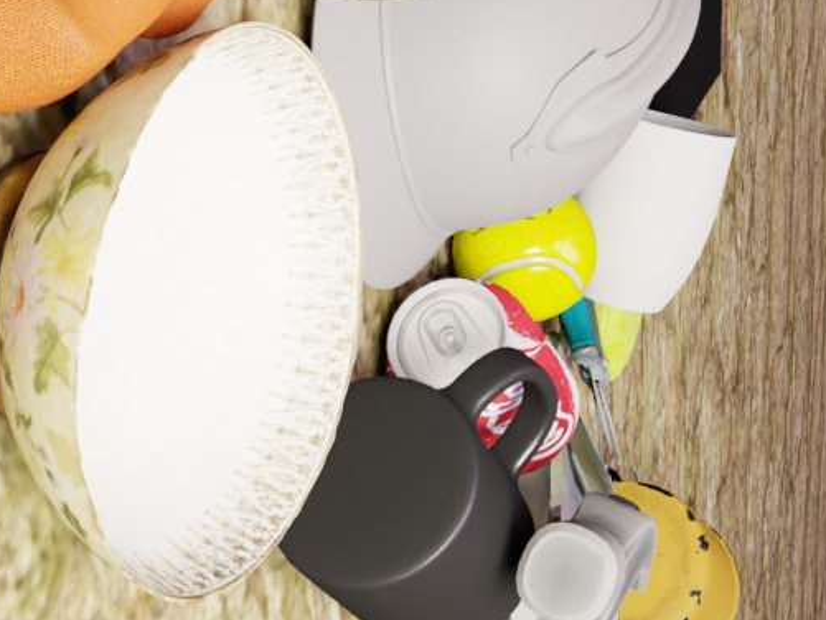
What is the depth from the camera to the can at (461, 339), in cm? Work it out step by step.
Edges: (400, 304), (572, 434)
True size parallel to the image plane ~ 9.3 cm
Size in the image = sqrt((572 - 400)**2 + (434 - 304)**2) = 216 px
Focal length ~ 1510 px
Depth = focal length * true size / size in the image = 1510 * 9.3 / 216 = 65.0 cm
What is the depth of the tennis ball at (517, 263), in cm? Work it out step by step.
Edges: (455, 272), (593, 230)
True size parallel to the image plane ~ 6.6 cm
Size in the image = sqrt((593 - 455)**2 + (272 - 230)**2) = 144 px
Depth = focal length * true size / size in the image = 1510 * 6.6 / 144 = 69.2 cm
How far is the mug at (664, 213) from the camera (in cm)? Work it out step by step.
Edges: (673, 116), (616, 308)
True size parallel to the image plane ~ 9.8 cm
Size in the image = sqrt((673 - 616)**2 + (308 - 116)**2) = 200 px
Depth = focal length * true size / size in the image = 1510 * 9.8 / 200 = 74.0 cm
